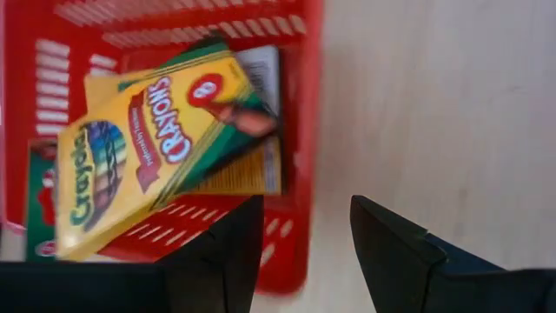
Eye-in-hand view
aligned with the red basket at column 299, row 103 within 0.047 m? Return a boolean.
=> true
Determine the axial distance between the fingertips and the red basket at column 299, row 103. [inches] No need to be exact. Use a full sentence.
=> The remaining forward travel before the fingers are even with the red basket at column 299, row 103 is 2 in.
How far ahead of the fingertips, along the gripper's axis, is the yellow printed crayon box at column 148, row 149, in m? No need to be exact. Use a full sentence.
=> To be level with the yellow printed crayon box at column 148, row 149, the gripper must still advance 0.02 m.
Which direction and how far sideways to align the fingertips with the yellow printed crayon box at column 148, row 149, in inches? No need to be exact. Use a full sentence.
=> Seen from the wrist camera, the yellow printed crayon box at column 148, row 149 is offset from the fingertips by 3 in left.
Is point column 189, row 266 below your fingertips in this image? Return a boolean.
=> True.
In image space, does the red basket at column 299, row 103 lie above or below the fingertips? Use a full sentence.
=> In the picture, the red basket at column 299, row 103 is above the fingertips.
